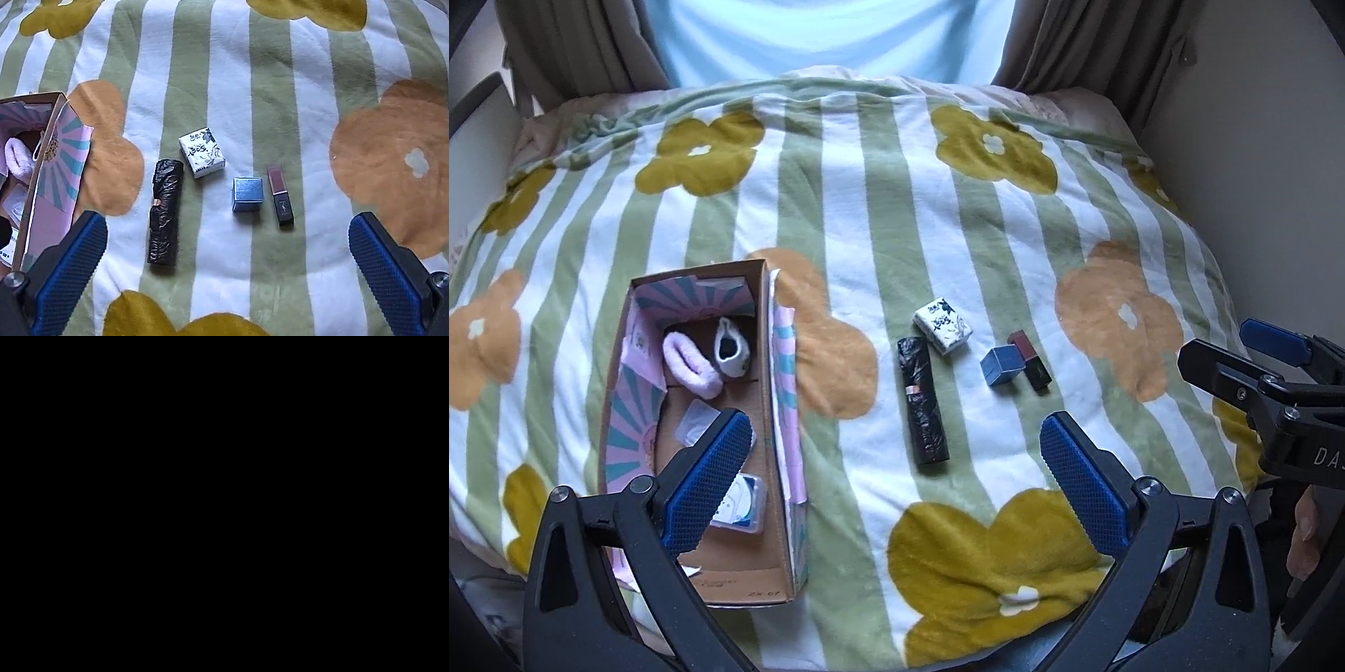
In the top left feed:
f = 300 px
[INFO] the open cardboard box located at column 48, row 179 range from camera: 34.1 cm.
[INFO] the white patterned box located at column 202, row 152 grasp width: 4.9 cm.
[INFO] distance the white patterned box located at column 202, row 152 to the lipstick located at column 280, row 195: 12.0 cm.
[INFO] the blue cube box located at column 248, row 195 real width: 3.9 cm.
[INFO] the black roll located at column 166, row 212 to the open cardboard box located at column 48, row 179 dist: 16.5 cm.
